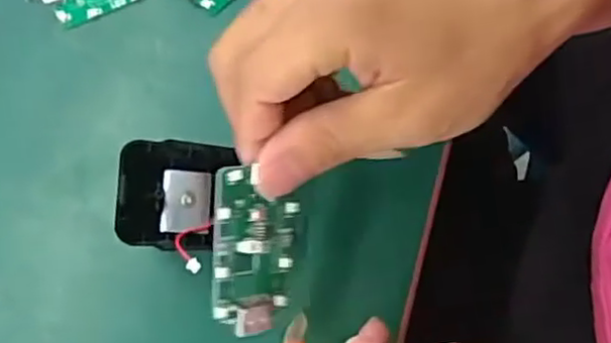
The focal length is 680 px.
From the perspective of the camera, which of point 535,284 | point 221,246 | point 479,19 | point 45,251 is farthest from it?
point 535,284

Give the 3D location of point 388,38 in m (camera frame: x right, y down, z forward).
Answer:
(0.026, -0.041, 0.211)

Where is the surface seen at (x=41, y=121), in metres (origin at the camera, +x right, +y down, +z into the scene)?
(-0.121, -0.023, 0.332)

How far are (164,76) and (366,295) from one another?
14.2 centimetres

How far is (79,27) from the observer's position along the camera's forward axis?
34.0 cm

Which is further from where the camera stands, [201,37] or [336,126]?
[201,37]

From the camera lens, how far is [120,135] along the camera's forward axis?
0.33 metres

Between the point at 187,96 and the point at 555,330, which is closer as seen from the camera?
the point at 187,96

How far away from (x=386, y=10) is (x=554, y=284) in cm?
37.8

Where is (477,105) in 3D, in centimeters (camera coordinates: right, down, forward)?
(6.0, -2.3, 23.4)

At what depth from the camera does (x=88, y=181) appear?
32.4cm

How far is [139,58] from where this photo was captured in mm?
338

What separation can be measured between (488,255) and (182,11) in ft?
1.02

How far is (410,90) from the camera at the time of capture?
22.4cm

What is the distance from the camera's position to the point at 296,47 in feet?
0.70

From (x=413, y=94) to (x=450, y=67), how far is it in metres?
0.01

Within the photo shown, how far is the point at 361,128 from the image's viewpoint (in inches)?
9.12

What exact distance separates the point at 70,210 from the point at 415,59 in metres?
0.18

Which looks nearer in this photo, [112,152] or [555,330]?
[112,152]

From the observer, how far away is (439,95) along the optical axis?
22.5 centimetres

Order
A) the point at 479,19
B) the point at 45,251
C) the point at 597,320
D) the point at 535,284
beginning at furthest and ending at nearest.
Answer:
the point at 535,284, the point at 597,320, the point at 45,251, the point at 479,19

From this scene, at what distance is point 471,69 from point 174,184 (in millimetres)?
141

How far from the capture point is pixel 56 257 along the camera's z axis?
0.33 m
